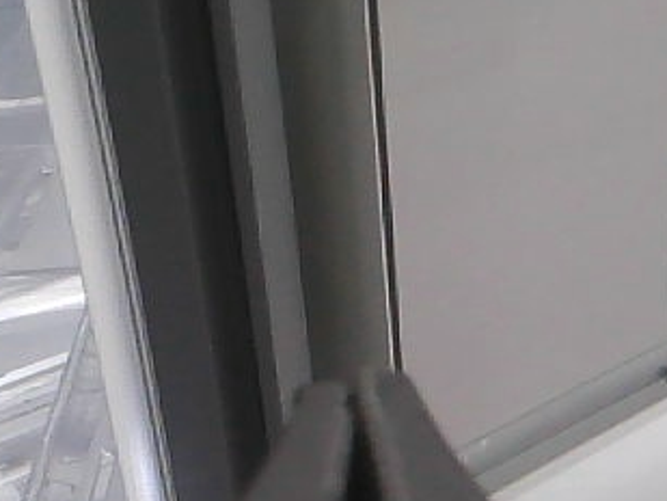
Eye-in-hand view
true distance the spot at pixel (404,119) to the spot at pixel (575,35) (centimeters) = 26.0
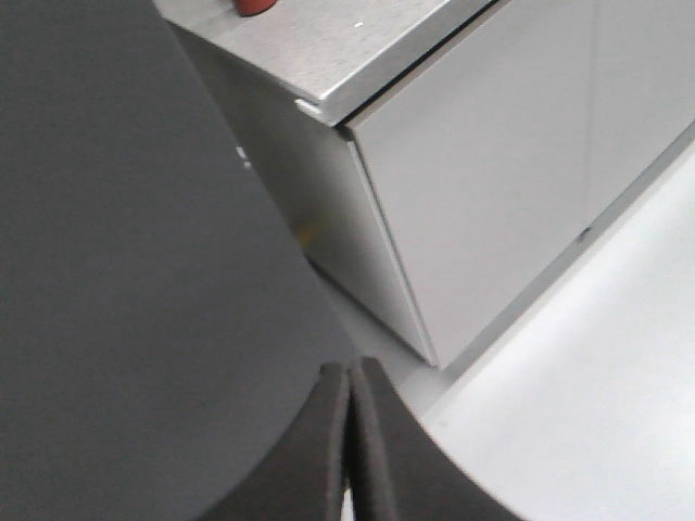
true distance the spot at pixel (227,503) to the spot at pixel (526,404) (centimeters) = 96.0
